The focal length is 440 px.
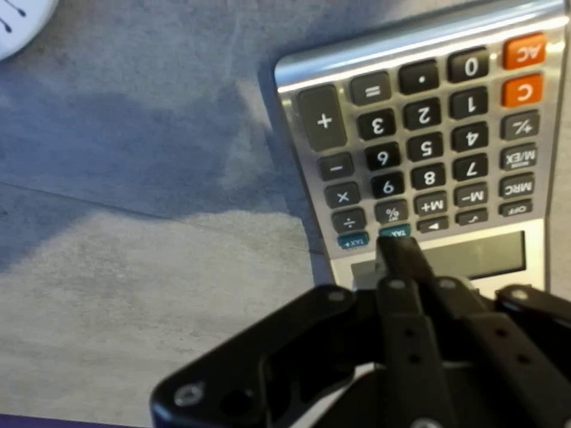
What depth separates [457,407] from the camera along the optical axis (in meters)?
0.08

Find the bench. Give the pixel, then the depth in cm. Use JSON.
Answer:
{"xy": [113, 310], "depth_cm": 25.1}

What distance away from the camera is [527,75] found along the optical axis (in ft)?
0.48

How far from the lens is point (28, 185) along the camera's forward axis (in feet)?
0.65

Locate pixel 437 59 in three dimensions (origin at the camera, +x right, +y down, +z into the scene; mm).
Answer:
(52, -53, 146)

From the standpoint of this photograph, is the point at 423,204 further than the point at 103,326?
No

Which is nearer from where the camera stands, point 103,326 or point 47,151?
point 47,151

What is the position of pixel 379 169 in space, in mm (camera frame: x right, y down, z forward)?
(37, -18, 171)

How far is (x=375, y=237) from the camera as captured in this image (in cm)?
19.5

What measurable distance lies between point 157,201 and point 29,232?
66 mm

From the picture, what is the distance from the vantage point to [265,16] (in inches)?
5.87

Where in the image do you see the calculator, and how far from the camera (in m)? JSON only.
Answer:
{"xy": [425, 148], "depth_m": 0.165}

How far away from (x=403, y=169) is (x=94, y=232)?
0.15 metres

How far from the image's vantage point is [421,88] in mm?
150

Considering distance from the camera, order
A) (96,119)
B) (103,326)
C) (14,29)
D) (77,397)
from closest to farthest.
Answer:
(14,29), (96,119), (103,326), (77,397)

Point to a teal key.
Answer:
[396, 231]

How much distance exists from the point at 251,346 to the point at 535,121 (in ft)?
0.43

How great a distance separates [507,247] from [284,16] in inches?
5.49

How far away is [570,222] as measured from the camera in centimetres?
20.7

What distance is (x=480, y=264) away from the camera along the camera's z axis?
201 mm
